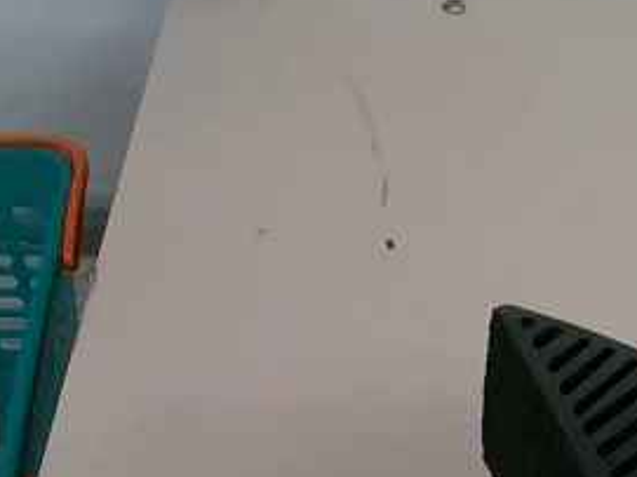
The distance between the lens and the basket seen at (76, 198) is 45 cm.
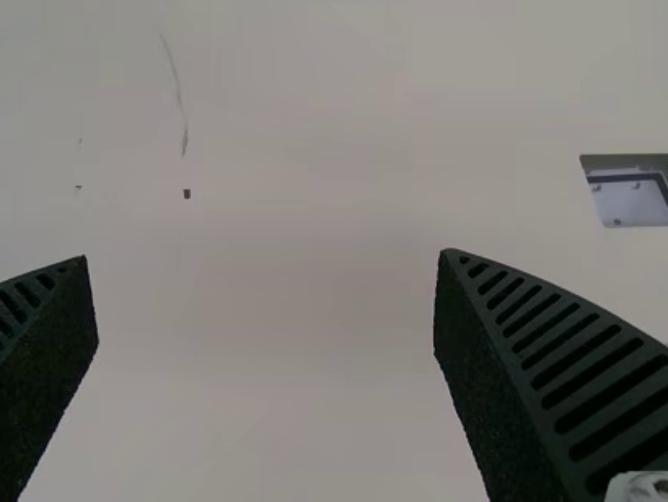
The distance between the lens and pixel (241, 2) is 41 cm.
